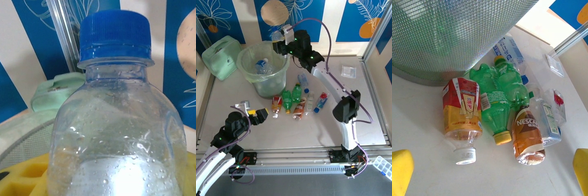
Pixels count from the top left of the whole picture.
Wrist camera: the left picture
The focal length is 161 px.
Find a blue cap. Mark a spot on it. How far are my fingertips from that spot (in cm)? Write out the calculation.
Where the fingertips would meet: pixel (120, 155), depth ≈ 9.4 cm
Blue cap: pixel (113, 34), depth ≈ 7.7 cm
Forward = object depth − fingertip depth = 7.7 − 9.4 = -1.7 cm
Right of the fingertips ≈ -0.3 cm
Down from the fingertips ≈ -6.4 cm
Distance = √(forward² + right² + down²) = √((-1.7)² + (-0.3)² + (-6.4)²) = 6.6 cm
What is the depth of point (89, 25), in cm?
8.2
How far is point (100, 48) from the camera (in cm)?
7.9
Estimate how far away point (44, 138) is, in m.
0.285
